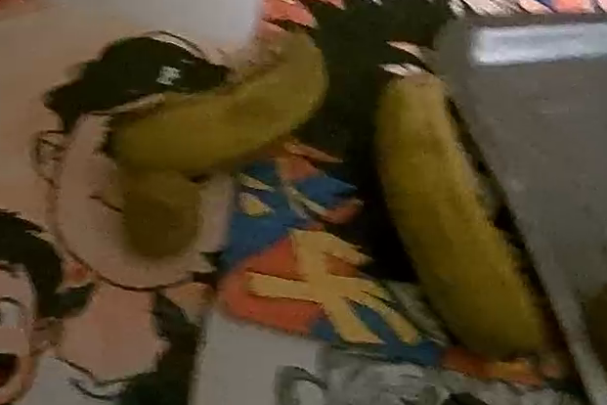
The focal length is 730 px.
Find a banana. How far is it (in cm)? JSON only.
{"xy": [476, 286], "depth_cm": 24.3}
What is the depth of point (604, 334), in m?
0.250
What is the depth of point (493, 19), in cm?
34.2
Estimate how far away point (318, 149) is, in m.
0.297
